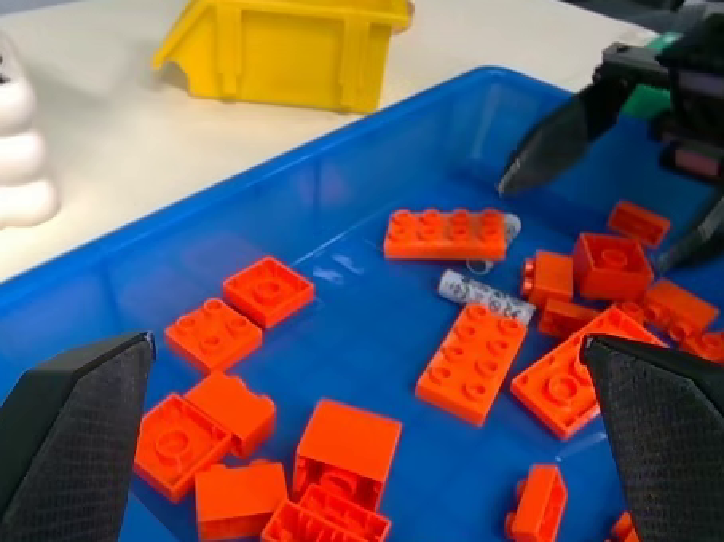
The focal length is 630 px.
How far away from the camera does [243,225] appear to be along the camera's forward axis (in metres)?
0.275

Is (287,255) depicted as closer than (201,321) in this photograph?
No

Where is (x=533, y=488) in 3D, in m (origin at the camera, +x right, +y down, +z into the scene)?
(0.059, 0.076, 0.218)

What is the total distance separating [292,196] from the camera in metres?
0.293

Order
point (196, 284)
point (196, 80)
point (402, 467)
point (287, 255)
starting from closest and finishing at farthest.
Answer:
1. point (402, 467)
2. point (196, 284)
3. point (287, 255)
4. point (196, 80)

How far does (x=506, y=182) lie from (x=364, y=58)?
0.699 feet

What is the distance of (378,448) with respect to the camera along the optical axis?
206 mm

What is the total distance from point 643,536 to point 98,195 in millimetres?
341

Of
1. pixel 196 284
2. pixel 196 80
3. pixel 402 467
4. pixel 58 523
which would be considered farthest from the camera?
pixel 196 80

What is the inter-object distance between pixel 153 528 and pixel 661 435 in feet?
0.382

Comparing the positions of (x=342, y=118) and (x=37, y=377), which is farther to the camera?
(x=342, y=118)

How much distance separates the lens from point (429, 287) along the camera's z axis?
1.044 feet

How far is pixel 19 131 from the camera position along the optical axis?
30.1 centimetres

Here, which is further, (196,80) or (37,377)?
(196,80)

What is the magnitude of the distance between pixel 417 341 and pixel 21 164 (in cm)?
21.7

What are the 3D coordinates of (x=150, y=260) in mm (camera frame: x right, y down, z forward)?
(-83, -4, 240)

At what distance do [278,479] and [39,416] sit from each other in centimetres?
15.3

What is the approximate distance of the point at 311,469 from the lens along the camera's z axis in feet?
0.693

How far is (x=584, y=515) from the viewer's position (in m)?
0.228

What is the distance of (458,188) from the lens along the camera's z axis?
0.396 m

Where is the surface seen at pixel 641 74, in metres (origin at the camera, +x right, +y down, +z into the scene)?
(0.112, -0.079, 0.264)

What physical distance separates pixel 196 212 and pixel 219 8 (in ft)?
0.748

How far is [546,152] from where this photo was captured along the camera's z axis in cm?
26.9
